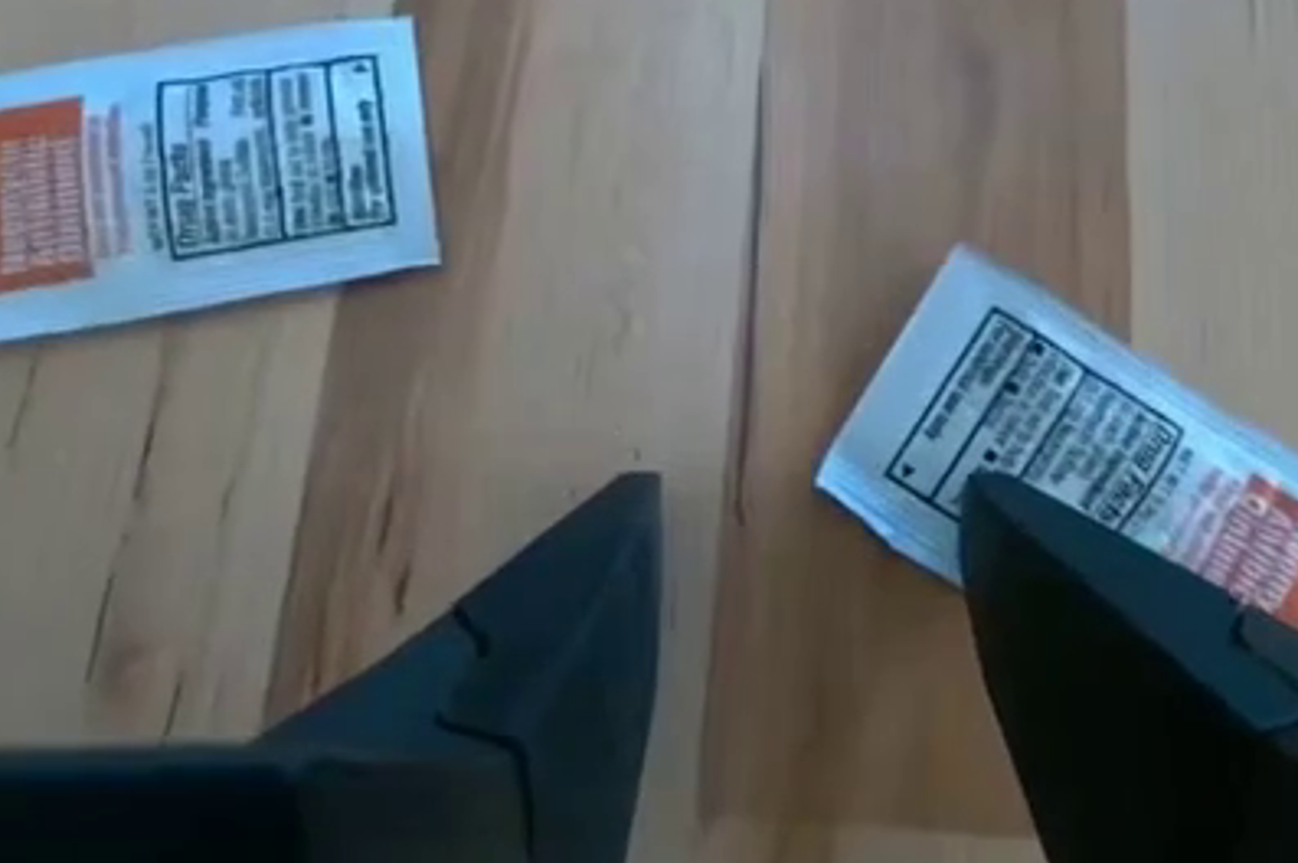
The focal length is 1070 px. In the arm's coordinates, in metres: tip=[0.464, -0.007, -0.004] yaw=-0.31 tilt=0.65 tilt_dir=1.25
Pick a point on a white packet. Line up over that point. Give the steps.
White packet: at (1132, 478)
Going straight down, the gripper lands at: (811, 518)
Error right in the image ≈ 0.035 m
Error up in the image ≈ 0.004 m
Image right, in the arm's axes = (cos(yaw), sin(yaw)) = (cos(-0.31), sin(-0.31)) = (0.952, -0.305)
Image up, in the arm's axes = (-sin(yaw), cos(yaw)) = (0.305, 0.952)
Move = error right * image right + error up * image up = 0.035 * (0.952, -0.305) + 0.004 * (0.305, 0.952) = (0.035, -0.007) m
Goal = tip + move = (0.464, -0.007) + (0.035, -0.007) = (0.499, -0.014) m
Distance to move = sqrt(0.035^2 + (-0.007)^2) = 0.036 m
Lined up already (within 0.02 m)? 0.036 >= 0.02, so no
